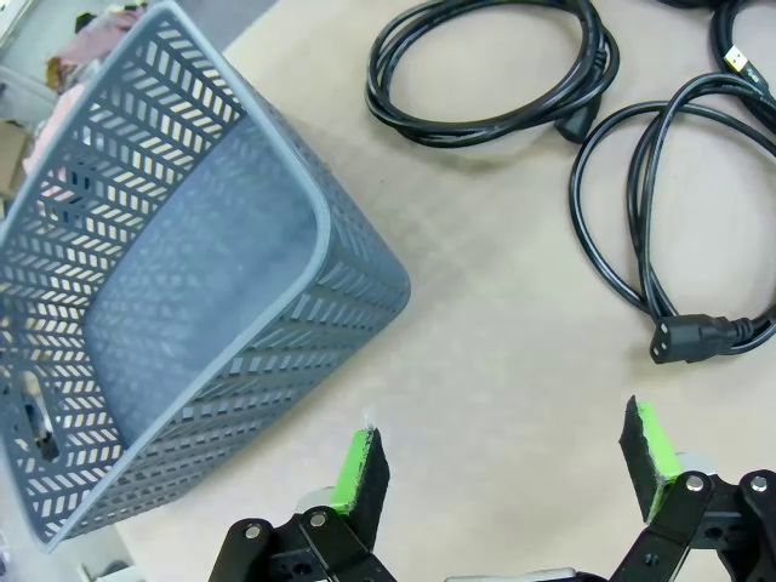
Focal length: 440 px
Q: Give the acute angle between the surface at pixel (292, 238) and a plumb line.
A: 89°.
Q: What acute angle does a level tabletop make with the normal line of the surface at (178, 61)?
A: 5°.
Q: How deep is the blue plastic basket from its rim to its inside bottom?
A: 124 mm.
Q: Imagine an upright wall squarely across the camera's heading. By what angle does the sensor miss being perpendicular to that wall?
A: 20°.
